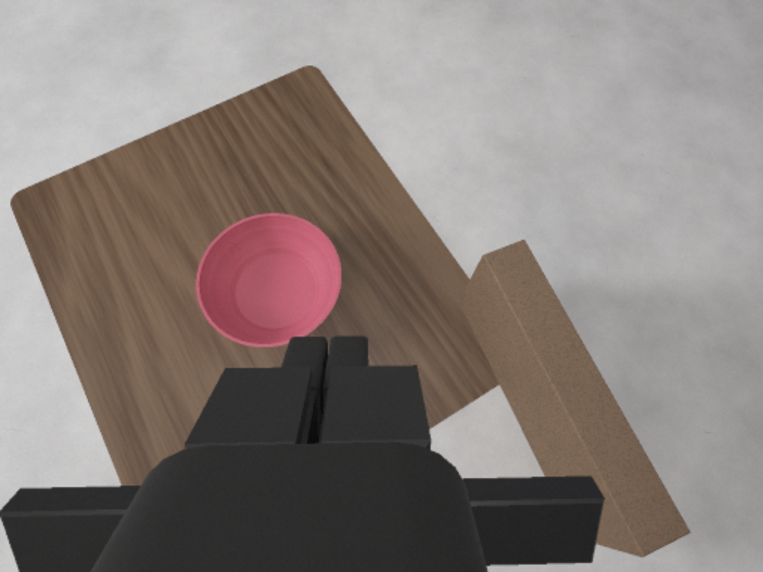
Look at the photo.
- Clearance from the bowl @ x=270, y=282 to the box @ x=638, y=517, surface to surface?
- About 78 mm
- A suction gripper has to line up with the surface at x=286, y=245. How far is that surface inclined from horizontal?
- About 49 deg
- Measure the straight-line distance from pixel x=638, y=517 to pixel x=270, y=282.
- About 245 mm
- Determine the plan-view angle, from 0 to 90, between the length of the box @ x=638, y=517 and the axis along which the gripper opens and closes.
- About 69 deg
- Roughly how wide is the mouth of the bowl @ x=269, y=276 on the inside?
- About 86 mm
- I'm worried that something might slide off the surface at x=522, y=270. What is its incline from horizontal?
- About 0 deg
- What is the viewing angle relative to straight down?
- About 21 deg
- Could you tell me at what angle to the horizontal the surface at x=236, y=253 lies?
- About 51 deg
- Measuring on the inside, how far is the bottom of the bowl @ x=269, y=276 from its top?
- About 24 mm
